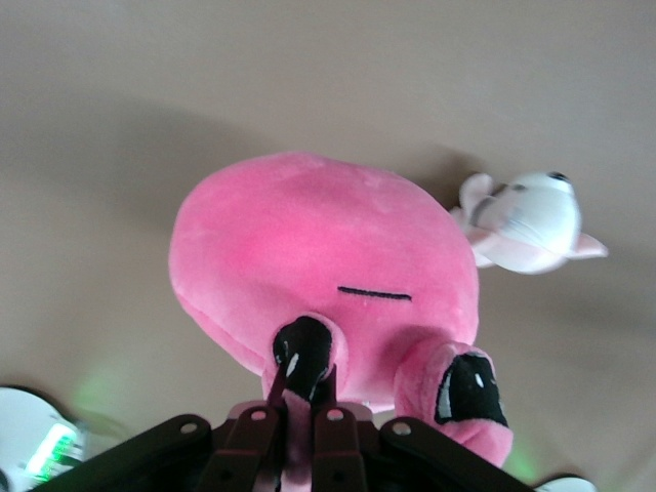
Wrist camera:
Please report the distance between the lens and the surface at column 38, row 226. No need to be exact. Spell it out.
Twenty-one inches
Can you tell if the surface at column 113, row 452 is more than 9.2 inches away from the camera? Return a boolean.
False
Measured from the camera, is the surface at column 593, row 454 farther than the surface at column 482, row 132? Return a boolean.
True
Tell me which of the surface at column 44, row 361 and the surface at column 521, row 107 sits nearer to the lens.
The surface at column 521, row 107
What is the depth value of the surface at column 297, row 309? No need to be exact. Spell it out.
Seven inches
